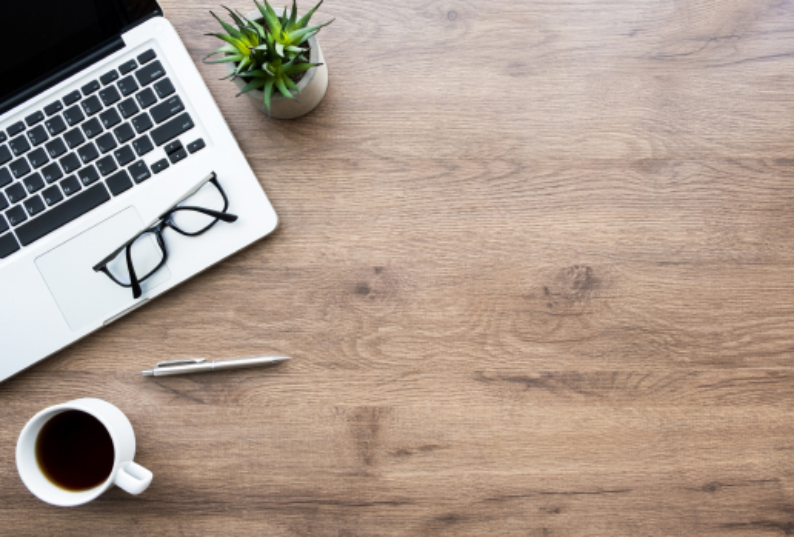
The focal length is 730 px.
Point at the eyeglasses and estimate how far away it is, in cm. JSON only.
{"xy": [153, 234], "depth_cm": 66.2}
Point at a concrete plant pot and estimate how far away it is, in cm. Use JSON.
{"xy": [305, 85], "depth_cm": 63.1}
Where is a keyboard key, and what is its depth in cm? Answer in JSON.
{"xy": [62, 214], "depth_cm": 65.8}
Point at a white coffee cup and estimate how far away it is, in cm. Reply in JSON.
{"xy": [120, 445], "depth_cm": 63.2}
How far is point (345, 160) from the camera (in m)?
0.685
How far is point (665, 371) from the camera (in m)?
0.676
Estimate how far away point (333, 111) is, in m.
0.688
